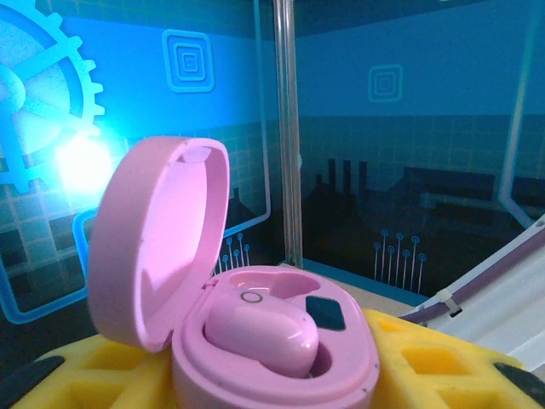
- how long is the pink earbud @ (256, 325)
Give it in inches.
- Somewhere around 0.8 in.
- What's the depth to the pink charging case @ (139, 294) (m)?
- It's 0.050 m away.
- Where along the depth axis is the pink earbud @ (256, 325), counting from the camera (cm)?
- Somewhere near 5.8 cm.
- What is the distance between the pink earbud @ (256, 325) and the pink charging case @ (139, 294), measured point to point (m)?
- My estimate is 0.021 m.
